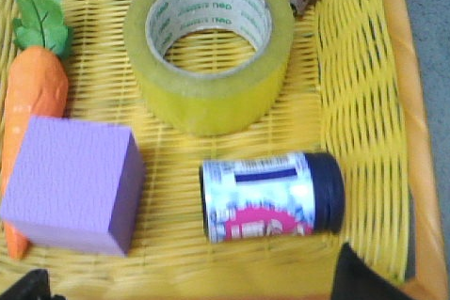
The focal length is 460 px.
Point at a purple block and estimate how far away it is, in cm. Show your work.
Pixel: (72, 197)
Opposite edges: (13, 174), (139, 194)
Size in the image = √((139 − 13)² + (194 − 174)²) = 128 px
Actual size ≈ 7.5 cm
Distance from the camera = focal length × actual size ÷ size in the image = 460 × 7.5 ÷ 128 = 27.0 cm
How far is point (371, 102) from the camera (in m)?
0.285
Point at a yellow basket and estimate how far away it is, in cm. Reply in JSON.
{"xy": [350, 99], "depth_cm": 30.2}
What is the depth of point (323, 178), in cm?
25.6
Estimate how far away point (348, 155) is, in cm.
29.1
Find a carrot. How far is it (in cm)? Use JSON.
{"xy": [39, 84], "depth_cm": 31.1}
